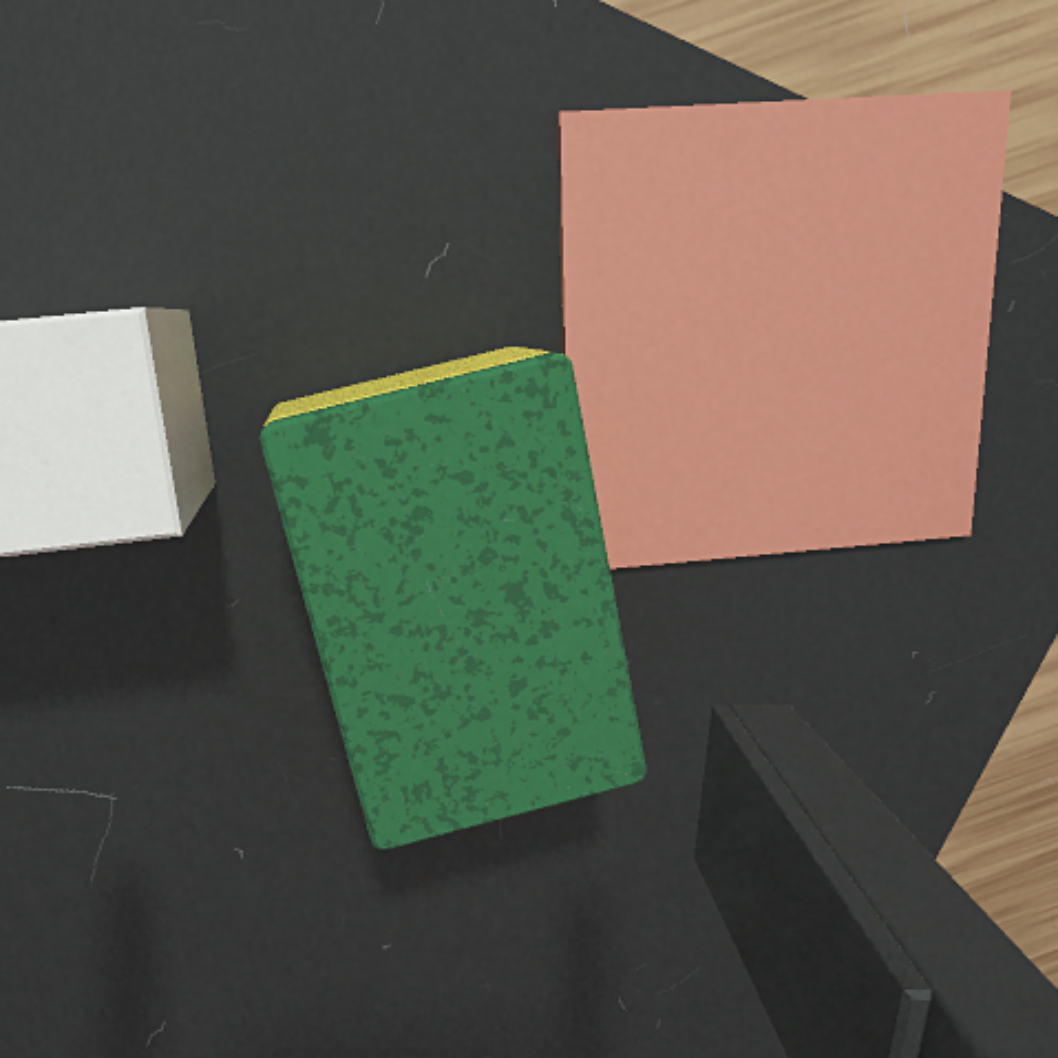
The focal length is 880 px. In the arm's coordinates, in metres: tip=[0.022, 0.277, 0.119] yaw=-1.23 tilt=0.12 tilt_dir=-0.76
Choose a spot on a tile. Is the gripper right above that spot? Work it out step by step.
Tile: at (780, 319)
Spot straight below the gripper: (328, 638)
Error right in the picture ≈ 0.100 m
Error up in the picture ≈ 0.058 m
Picture right, in the arm's axes = (cos(yaw), sin(yaw)) = (cos(-1.23), sin(-1.23)) = (0.334, -0.942)
Picture up, in the arm's axes = (-sin(yaw), cos(yaw)) = (0.942, 0.334)
Move = error right * picture right + error up * picture up = 0.100 * (0.334, -0.942) + 0.058 * (0.942, 0.334) = (0.088, -0.075) m
Goal = tip + move = (0.022, 0.277) + (0.088, -0.075) = (0.110, 0.202) m
Length of the move = sqrt(0.088^2 + (-0.075)^2) = 0.116 m
Lined up (within 0.02 m)? 0.116 >= 0.02, so no
